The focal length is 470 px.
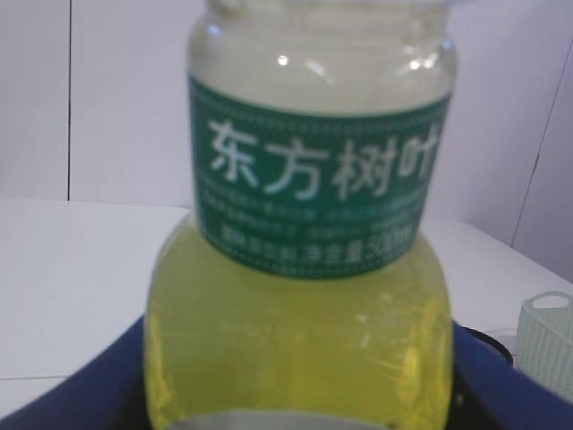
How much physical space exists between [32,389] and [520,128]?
1.19m

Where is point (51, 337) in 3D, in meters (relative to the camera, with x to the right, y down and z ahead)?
(-0.289, 0.150, 0.592)

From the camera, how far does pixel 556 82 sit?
1.19 metres

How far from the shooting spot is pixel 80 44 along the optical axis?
932 millimetres

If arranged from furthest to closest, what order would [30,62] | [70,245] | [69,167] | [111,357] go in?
[69,167] > [30,62] > [70,245] > [111,357]

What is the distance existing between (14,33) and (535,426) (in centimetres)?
107.3

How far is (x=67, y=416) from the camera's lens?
6.9cm

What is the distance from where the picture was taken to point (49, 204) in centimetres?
101.2

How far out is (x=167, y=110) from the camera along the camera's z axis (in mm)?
1011

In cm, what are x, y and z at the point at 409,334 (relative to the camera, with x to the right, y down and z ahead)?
(2.7, 2.6, 10.5)

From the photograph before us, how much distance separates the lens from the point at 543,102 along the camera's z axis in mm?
1204

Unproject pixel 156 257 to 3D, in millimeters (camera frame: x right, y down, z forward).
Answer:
(-230, 75, 840)

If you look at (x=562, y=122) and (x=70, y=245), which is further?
(x=562, y=122)

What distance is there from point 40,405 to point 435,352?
68 millimetres

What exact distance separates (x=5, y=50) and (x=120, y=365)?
103.3 cm

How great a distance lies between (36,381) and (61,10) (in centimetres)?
70.9

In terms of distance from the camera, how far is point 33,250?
804mm

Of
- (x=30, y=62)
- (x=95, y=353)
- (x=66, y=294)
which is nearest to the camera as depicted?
(x=95, y=353)

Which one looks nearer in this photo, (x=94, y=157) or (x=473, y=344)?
(x=473, y=344)

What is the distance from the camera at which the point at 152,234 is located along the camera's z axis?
3.062ft

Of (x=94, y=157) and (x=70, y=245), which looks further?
(x=94, y=157)

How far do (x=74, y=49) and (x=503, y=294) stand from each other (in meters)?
0.95

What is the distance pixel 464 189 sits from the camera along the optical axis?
1252mm
